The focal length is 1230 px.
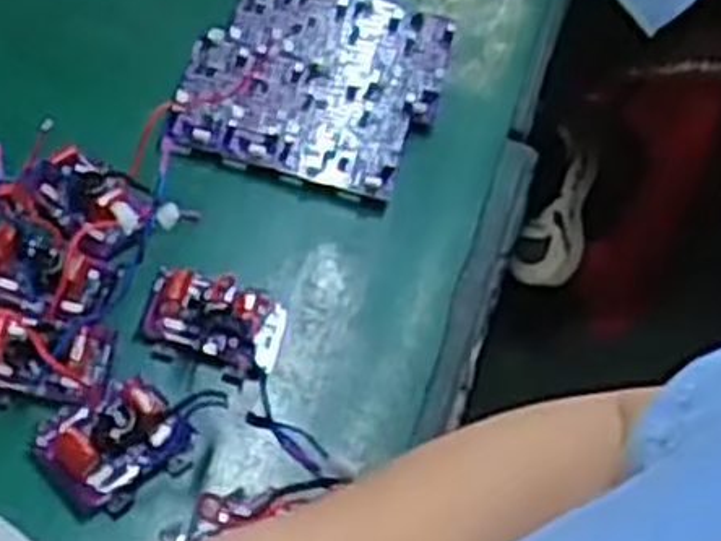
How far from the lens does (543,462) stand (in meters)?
0.420

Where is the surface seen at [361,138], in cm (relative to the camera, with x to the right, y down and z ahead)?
(-0.2, -10.9, 104.2)

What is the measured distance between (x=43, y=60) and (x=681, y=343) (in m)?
1.217

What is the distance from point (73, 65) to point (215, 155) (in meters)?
0.218

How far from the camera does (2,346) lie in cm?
82.3

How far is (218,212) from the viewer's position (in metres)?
0.956

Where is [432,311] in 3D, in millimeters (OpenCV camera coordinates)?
(50, 30, 976)

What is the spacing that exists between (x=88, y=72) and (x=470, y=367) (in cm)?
45.7

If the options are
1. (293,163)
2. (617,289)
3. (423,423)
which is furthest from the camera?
(617,289)

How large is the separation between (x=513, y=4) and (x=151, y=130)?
429 millimetres

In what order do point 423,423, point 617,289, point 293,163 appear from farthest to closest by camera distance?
point 617,289 → point 293,163 → point 423,423

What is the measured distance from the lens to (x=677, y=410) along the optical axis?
1.336 ft

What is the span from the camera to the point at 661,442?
0.403 metres

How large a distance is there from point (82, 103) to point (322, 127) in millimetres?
254

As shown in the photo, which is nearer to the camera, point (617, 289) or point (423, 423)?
point (423, 423)

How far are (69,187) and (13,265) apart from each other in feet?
0.287

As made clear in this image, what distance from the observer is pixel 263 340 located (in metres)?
0.886

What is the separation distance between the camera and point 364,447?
868 millimetres

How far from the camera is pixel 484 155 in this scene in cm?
110.1

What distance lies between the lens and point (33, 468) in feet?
2.604

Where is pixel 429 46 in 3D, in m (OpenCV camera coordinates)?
(0.056, -0.199, 1.125)
